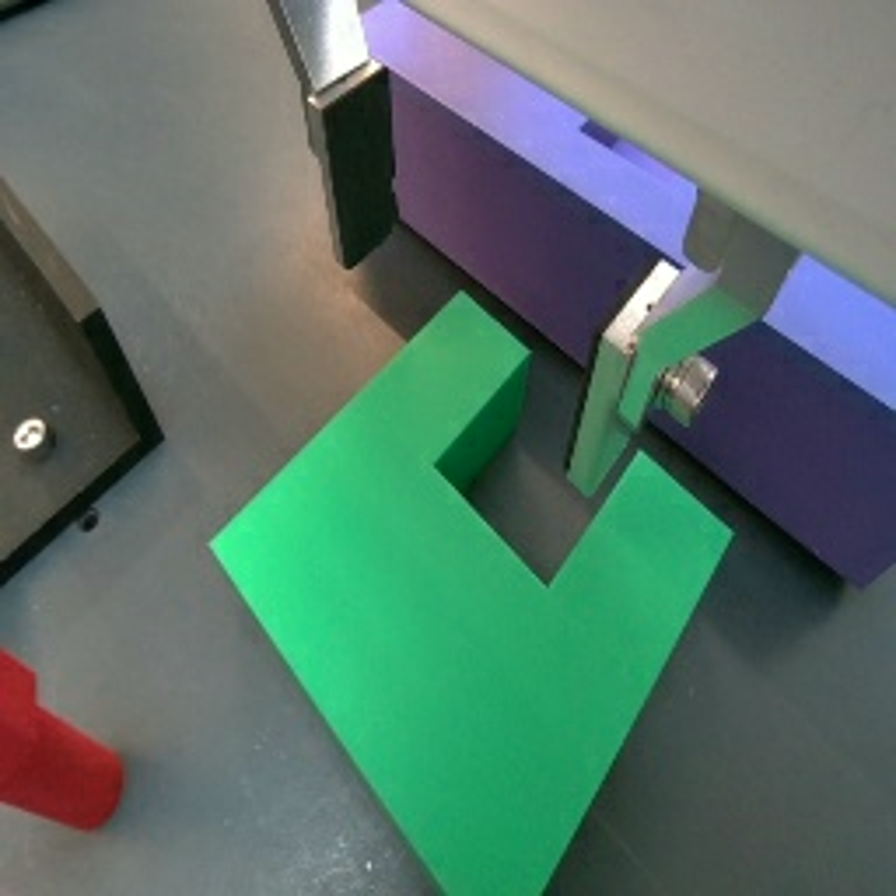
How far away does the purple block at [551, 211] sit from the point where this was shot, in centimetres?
Approx. 18.0 cm

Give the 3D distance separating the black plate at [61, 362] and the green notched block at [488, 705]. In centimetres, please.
Approx. 18.1 cm

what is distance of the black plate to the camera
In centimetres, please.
Approx. 19.9 cm

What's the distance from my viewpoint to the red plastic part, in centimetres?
Approx. 11.7 cm

